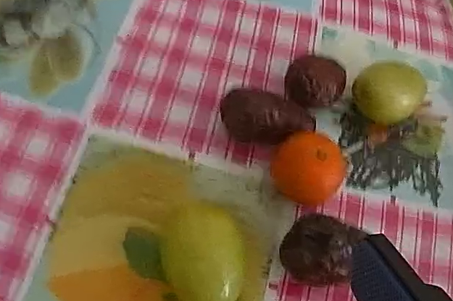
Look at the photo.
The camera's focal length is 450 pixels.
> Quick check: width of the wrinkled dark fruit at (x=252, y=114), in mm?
25 millimetres
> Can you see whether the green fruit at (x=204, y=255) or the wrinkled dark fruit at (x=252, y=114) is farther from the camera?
the wrinkled dark fruit
